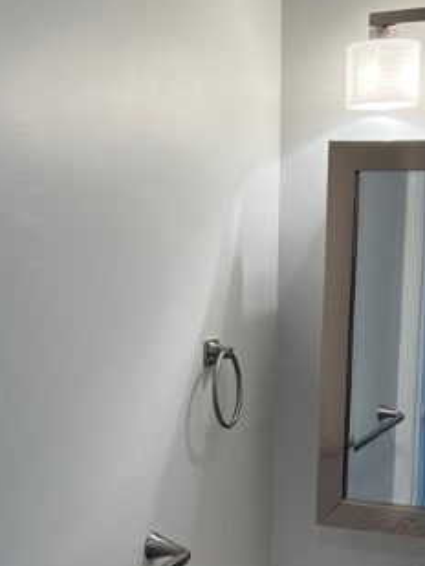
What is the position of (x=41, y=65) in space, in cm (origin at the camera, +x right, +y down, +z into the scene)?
(-22, -28, 139)

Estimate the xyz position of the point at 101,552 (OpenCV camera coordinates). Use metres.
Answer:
(-0.17, 0.41, 1.54)

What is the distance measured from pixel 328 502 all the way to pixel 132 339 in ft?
2.48

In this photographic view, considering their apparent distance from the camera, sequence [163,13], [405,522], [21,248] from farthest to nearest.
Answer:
[405,522]
[163,13]
[21,248]

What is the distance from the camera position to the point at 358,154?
213 cm

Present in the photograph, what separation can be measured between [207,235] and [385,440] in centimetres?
62

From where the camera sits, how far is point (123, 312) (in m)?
1.60

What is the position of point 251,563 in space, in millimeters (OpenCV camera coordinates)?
(84, 609, 2178)

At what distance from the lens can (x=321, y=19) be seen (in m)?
2.20

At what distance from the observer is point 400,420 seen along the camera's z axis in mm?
2139

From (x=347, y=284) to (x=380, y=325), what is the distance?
0.36 feet

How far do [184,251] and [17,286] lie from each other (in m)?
0.50

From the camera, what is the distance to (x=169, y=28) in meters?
1.73

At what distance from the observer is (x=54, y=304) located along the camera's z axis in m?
1.43

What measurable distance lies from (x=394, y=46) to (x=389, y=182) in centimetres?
26

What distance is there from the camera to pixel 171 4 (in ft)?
5.70

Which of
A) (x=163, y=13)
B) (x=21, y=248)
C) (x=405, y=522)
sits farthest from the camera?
(x=405, y=522)

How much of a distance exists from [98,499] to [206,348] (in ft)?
1.47

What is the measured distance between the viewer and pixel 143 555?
1669 mm

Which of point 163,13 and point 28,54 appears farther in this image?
point 163,13

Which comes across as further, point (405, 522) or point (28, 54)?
point (405, 522)

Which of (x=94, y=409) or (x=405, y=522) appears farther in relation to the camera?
(x=405, y=522)

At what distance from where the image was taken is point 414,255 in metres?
2.12
